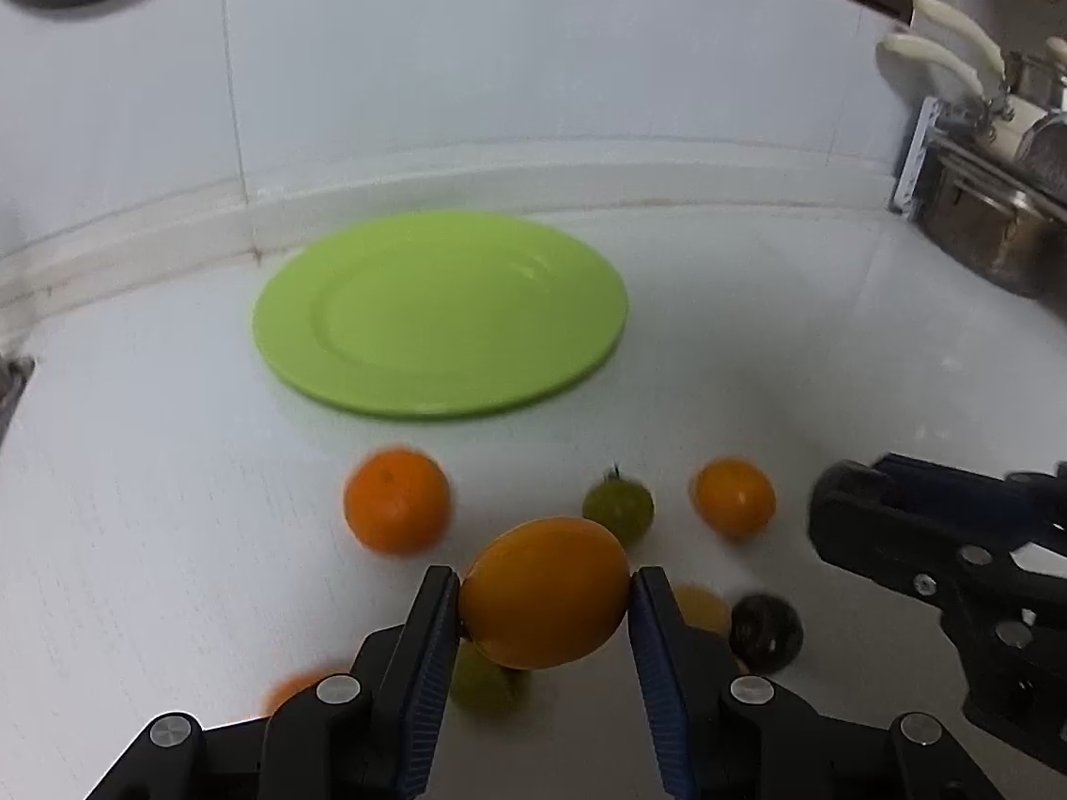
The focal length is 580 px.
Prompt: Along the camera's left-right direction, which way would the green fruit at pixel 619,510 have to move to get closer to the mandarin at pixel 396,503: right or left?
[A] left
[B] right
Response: A

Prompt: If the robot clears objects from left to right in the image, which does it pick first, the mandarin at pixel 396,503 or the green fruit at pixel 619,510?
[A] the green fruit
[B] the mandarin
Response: B

